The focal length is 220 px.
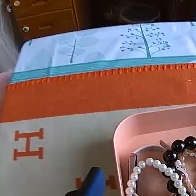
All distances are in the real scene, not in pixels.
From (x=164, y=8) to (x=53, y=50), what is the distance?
0.96 metres

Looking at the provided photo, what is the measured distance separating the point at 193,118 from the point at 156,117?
1.88 inches

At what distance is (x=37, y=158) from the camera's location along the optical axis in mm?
259

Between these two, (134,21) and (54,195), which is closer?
(54,195)

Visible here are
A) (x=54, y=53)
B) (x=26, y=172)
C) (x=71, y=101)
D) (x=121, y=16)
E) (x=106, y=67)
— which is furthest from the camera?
(x=121, y=16)

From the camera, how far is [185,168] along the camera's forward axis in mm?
212

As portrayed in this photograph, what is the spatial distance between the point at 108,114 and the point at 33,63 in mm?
181

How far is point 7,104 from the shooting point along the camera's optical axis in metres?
0.32

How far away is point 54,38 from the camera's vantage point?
41.0cm

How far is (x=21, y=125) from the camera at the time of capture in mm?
295

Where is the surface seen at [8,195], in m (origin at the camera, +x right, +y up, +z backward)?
(-0.121, -0.116, -0.235)

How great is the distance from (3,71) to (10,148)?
107.0 centimetres

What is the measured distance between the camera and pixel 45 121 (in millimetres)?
291

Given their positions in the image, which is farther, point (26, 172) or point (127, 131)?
point (26, 172)

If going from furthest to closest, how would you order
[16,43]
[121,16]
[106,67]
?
[16,43] → [121,16] → [106,67]

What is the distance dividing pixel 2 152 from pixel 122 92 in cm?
19.0

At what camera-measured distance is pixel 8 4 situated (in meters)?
1.02

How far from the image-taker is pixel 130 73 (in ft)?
1.03

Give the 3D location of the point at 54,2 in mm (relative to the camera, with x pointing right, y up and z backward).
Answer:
(-238, 476, -995)

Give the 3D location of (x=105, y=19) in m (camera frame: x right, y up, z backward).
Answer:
(0.025, 0.461, -1.220)

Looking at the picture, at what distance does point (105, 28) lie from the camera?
1.322 feet

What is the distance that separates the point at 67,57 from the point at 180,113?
0.725 ft

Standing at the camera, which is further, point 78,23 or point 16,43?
point 16,43
